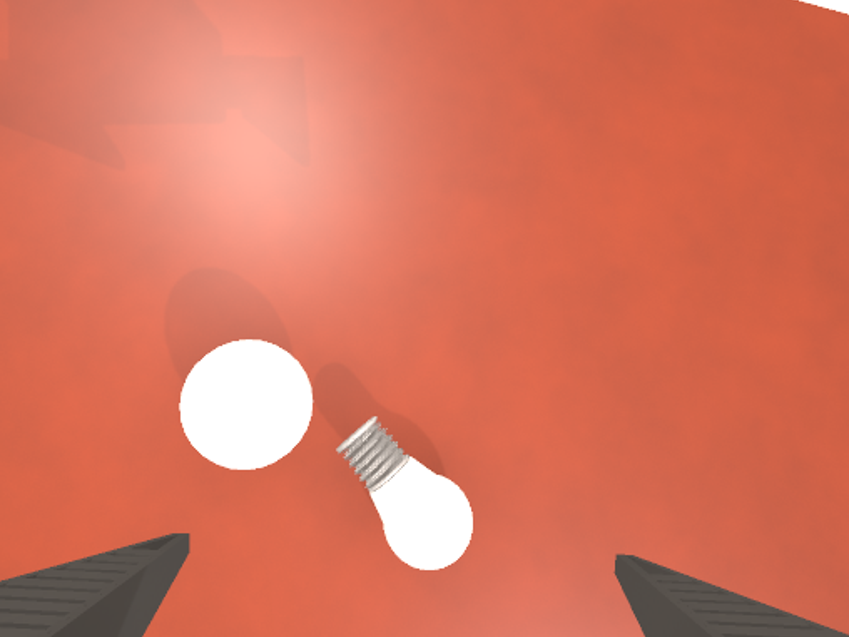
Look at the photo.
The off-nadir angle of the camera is 11°.
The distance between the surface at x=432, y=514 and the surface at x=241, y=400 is 10 cm.
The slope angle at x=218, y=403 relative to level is 12°.
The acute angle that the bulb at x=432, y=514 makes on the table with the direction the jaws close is 47°.
